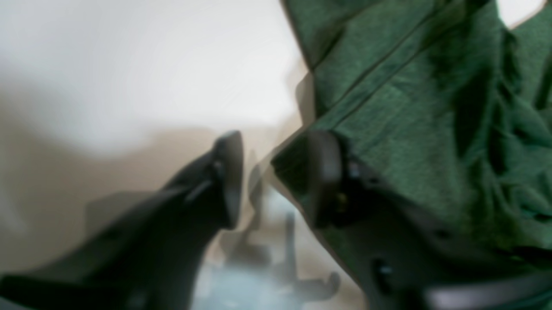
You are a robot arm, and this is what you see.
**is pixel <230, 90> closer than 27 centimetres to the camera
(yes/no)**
Yes.

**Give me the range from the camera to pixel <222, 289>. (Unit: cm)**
13 centimetres.

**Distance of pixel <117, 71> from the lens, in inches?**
5 inches.

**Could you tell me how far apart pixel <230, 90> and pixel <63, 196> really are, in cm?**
11 centimetres.

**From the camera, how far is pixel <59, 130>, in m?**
0.12 metres.

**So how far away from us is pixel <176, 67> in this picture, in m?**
0.13 metres.

